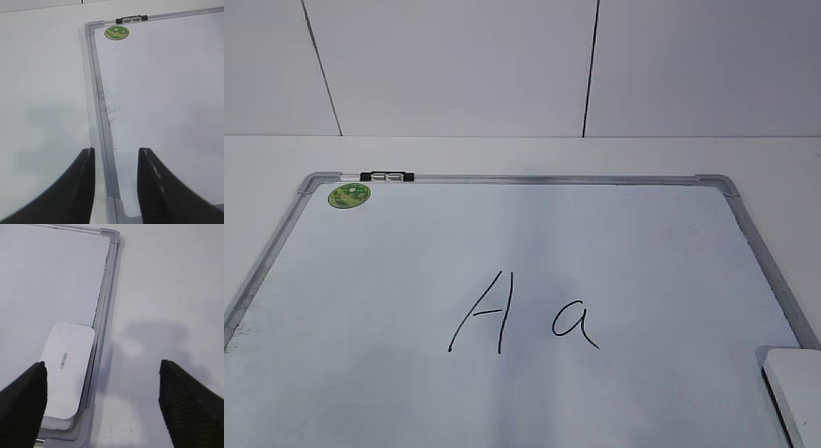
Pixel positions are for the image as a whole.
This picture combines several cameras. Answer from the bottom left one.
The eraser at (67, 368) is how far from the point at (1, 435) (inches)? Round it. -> 9in.
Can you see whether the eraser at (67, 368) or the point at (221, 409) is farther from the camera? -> The eraser at (67, 368).
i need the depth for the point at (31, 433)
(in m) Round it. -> 0.10m.
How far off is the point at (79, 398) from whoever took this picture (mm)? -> 271mm.
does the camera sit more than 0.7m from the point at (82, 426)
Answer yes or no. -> No.
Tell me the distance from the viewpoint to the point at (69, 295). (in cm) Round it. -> 41cm.
